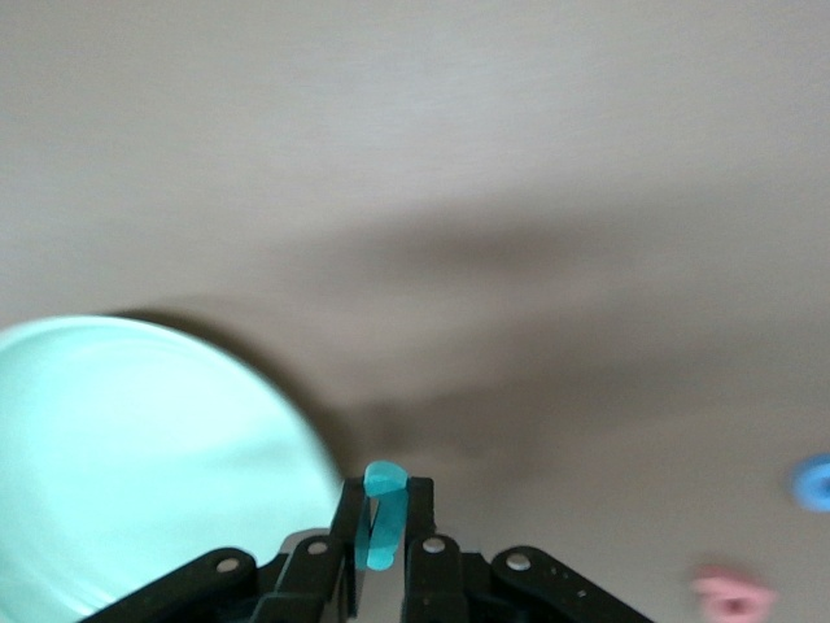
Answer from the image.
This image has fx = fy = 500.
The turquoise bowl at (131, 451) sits 24.4cm from the camera.
